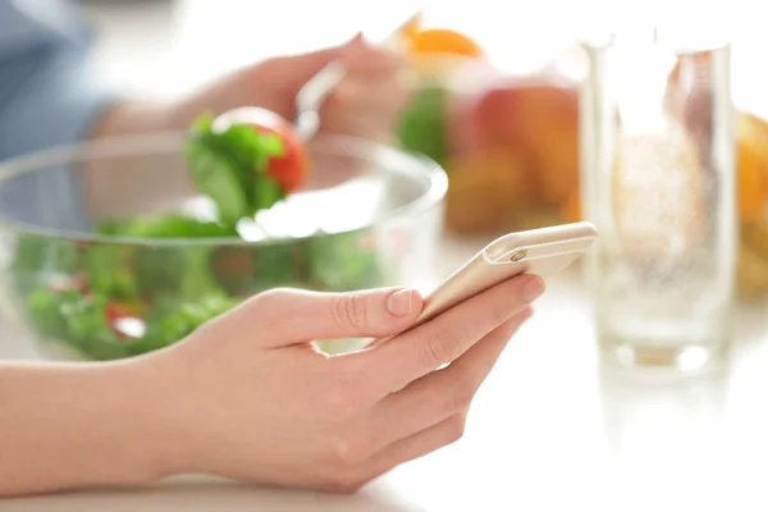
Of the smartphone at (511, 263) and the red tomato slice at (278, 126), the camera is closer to the smartphone.
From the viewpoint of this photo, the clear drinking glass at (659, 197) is 85 cm away.
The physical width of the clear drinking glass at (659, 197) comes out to 7 cm.
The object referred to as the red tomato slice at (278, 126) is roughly 4 cm long.
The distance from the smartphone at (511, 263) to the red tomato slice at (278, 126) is 25 cm.
